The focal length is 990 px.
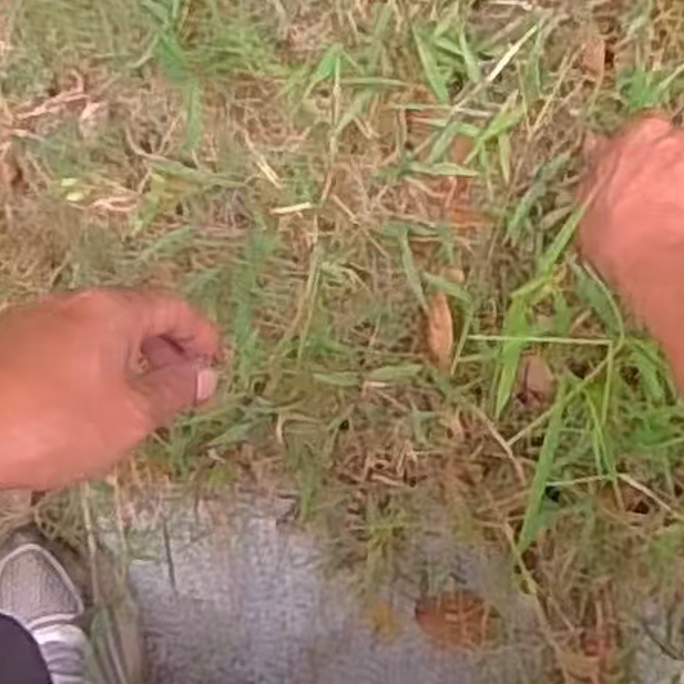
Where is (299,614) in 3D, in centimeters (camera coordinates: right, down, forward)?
(-2.9, 18.7, 67.0)

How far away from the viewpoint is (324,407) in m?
0.629

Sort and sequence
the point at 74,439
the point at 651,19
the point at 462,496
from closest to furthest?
the point at 74,439 → the point at 651,19 → the point at 462,496

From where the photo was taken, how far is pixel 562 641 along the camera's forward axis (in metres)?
0.650

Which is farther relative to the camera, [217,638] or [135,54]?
[217,638]

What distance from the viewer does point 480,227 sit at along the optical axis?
610 mm

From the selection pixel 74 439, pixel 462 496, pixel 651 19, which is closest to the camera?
pixel 74 439

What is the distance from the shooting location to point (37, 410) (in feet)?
1.126

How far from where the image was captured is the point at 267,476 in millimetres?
652

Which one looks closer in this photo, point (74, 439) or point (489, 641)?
point (74, 439)

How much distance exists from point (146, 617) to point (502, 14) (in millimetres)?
452

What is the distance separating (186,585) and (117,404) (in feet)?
1.081

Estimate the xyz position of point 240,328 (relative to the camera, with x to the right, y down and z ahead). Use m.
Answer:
(-0.060, -0.007, 0.577)

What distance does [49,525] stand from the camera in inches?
25.37

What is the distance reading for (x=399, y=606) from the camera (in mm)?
657

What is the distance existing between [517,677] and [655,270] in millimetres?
329

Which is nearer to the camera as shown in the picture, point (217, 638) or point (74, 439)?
point (74, 439)

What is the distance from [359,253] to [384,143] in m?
0.068

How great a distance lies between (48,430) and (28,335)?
47mm

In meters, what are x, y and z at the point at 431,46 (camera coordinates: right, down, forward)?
(0.050, -0.164, 0.564)

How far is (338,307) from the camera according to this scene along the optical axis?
60.8 centimetres

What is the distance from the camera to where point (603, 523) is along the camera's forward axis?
63.2cm

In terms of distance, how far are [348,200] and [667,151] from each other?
190 millimetres
